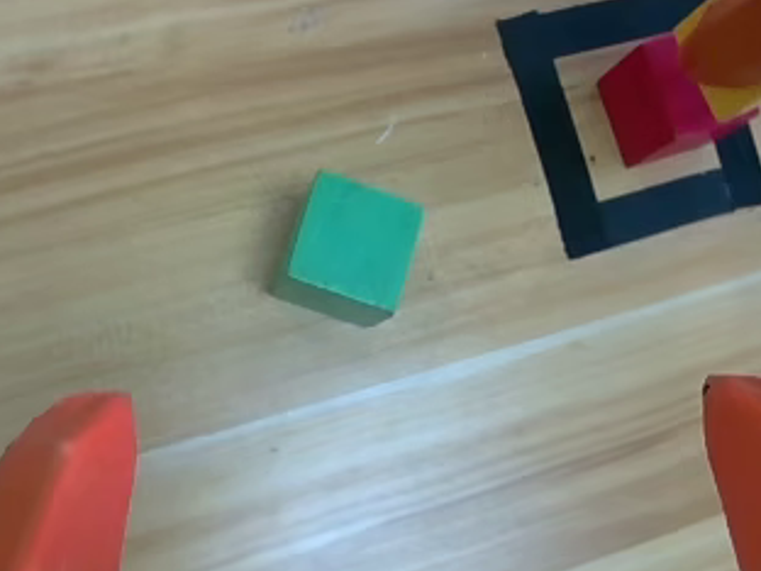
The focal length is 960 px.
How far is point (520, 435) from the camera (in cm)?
38.1
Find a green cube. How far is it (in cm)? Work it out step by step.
Pixel: (352, 250)
Edge pixels: (329, 313), (373, 188)
Apparent size = sqrt((373 - 329)^2 + (313 - 188)^2) = 133 px
Physical size: about 4.6 cm
Distance = focal length * physical size / apparent size = 960 * 4.6 / 133 = 33.2 cm
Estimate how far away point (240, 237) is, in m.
0.363
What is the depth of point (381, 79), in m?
0.382
